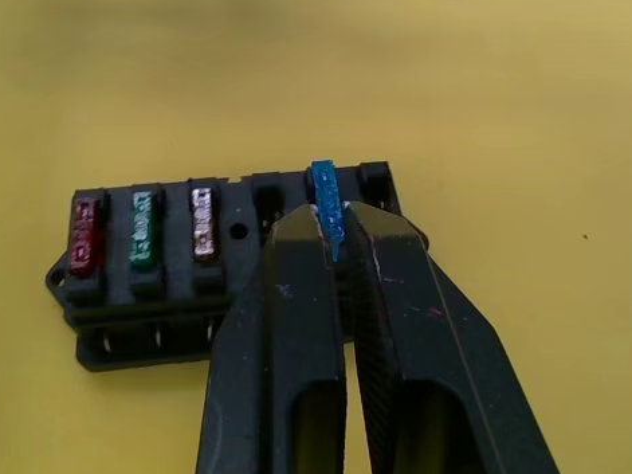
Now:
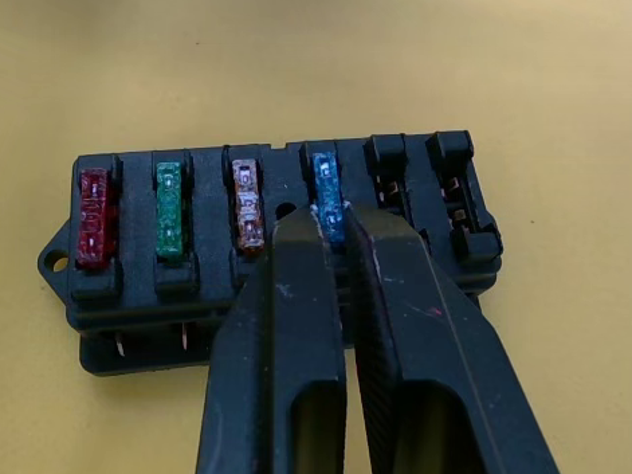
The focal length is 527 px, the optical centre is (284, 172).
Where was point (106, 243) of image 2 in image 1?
[93, 255]
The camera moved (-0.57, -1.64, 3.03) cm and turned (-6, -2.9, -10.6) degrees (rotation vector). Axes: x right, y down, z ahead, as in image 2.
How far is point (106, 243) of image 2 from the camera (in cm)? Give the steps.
Same point in image 1: (93, 255)
Lens distortion: small
Without the rotation = (93, 255) rotated by (6, 2.9, 10.6) degrees = (117, 165)
Parallax in y = 165 - 243 = -78 px
Pixels from centre = 165 - 172 = -7 px
Depth = (focal length · move down - pixels from centre · move ahead) / parallax = (527 · (-1.64) - (-7) · 3.03) / (-78) = (-864.28 - (-21.21)) / (-78) = -843.07 / (-78) = 10.8 cm
